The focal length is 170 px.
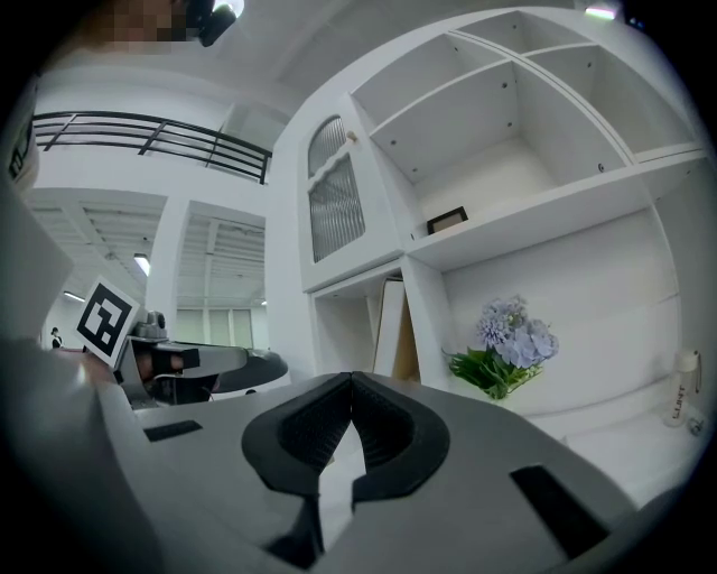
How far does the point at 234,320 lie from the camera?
17.115ft

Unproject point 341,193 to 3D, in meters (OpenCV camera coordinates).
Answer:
(-0.038, -0.223, 0.370)

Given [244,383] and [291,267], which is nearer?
[244,383]

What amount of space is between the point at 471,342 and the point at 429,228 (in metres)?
0.325

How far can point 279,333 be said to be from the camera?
3.826 feet

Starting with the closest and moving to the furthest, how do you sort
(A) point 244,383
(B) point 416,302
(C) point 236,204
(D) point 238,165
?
(B) point 416,302 < (A) point 244,383 < (C) point 236,204 < (D) point 238,165

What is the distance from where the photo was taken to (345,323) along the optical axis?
19.42 inches

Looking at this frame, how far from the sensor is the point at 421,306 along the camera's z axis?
256 mm

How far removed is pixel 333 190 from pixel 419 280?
1.020 ft

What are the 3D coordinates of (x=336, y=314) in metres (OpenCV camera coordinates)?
(-0.059, 0.077, 0.475)

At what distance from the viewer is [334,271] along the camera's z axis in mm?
356

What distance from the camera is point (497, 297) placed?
1.101 ft

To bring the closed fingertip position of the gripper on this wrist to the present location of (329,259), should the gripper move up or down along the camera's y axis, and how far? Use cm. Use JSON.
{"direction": "up", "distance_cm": 11.5}

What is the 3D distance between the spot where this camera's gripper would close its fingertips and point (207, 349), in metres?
0.154

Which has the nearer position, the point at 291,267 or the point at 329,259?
the point at 329,259

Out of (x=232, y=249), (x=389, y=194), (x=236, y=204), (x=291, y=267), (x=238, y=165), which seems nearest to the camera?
(x=389, y=194)

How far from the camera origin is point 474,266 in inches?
14.74

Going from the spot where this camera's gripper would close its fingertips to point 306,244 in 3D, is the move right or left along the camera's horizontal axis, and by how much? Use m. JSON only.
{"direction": "left", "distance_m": 0.132}

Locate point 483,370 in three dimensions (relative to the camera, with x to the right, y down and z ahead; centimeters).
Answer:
(21.3, 14.0, 23.1)

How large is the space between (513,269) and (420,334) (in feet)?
0.991

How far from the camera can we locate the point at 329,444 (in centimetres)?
7.7

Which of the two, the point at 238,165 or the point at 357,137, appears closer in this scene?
the point at 357,137

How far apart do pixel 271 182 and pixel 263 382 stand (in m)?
1.971

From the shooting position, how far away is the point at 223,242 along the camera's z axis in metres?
1.994

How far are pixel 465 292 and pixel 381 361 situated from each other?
0.273 metres

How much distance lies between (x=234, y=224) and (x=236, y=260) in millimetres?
1152

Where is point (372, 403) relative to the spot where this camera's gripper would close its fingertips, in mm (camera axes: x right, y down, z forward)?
(15, 10, -25)
